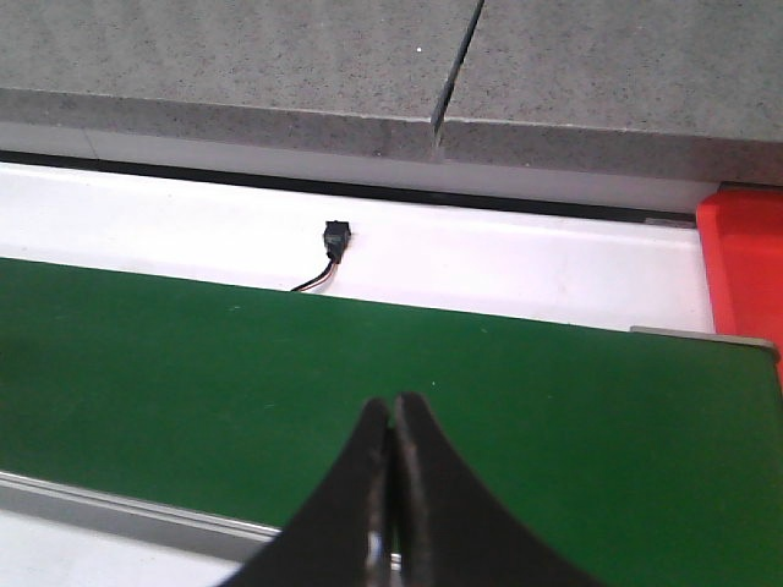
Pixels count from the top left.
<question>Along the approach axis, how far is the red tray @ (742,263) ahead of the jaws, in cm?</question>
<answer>34.5 centimetres.</answer>
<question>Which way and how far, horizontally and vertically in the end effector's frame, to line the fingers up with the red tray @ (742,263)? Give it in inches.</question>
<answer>10.5 inches right, 3.2 inches down.</answer>
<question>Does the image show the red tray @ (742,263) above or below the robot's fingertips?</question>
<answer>Above.</answer>
